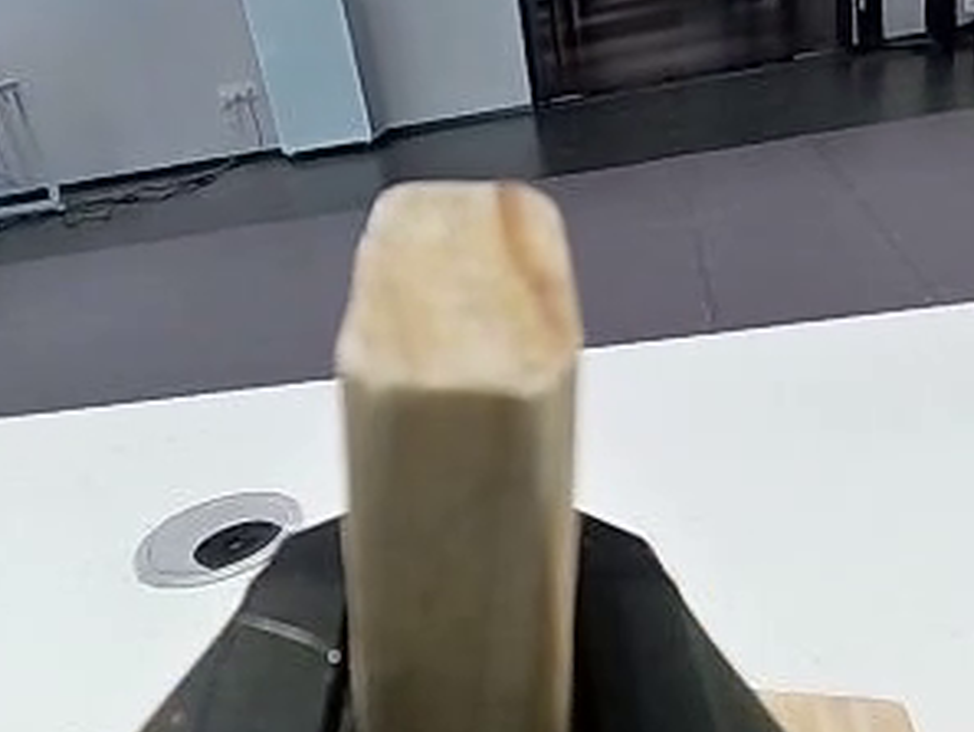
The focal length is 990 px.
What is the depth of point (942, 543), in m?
0.24
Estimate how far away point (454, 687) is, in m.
0.06
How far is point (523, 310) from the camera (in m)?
0.06
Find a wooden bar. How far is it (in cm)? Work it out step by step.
Position in the image: (460, 471)
Edges: (352, 687), (568, 687)
Span in the image = 568 - 352 = 216 px
True span ~ 1.3 cm
Depth = focal length * true span / span in the image = 990 * 1.3 / 216 = 6.0 cm
